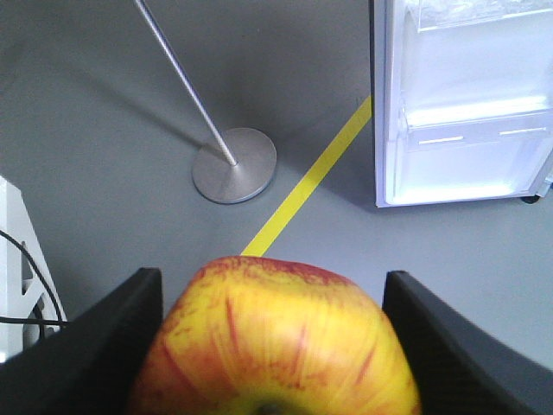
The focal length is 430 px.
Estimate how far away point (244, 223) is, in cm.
124.4
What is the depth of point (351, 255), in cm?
112.5
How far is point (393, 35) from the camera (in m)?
0.61
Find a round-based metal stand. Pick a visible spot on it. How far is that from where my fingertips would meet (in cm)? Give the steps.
Where the fingertips would meet: pixel (275, 299), depth: about 12.0 cm
Round-based metal stand: pixel (225, 183), depth: about 129.1 cm
Ahead = object depth - fingertip depth = 129.1 - 12.0 = 117.1 cm
Right of the fingertips: about -15.0 cm
Down from the fingertips: about -5.9 cm
Distance = sqrt(ahead^2 + right^2 + down^2) = sqrt(117.1^2 + (-15.0)^2 + (-5.9)^2) = 118.2 cm
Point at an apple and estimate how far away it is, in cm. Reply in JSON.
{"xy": [265, 336], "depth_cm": 8.6}
